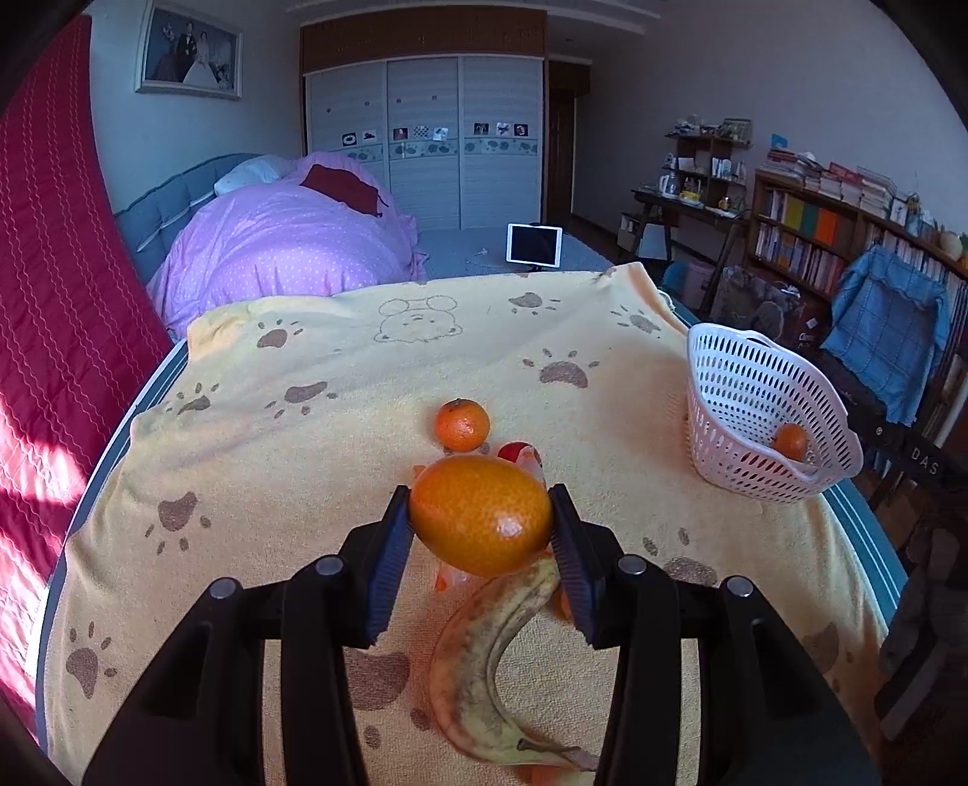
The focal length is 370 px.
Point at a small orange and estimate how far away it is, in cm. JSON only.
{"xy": [461, 427], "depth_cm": 26.0}
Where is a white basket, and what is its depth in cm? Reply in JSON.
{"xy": [751, 386], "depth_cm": 29.7}
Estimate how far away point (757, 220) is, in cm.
163.8
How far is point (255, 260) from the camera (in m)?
0.85
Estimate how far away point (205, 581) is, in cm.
17.4
